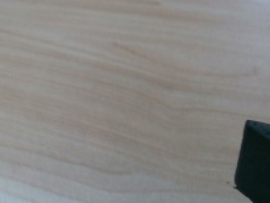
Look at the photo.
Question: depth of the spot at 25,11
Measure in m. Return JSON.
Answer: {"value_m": 0.229}

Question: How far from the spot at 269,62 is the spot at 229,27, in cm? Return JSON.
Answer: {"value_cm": 4.1}

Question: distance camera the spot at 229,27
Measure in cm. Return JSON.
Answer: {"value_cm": 23.2}

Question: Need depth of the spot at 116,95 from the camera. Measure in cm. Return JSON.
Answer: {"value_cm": 18.2}

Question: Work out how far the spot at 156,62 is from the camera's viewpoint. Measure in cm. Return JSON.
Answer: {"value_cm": 20.3}

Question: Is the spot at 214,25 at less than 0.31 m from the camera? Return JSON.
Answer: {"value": true}

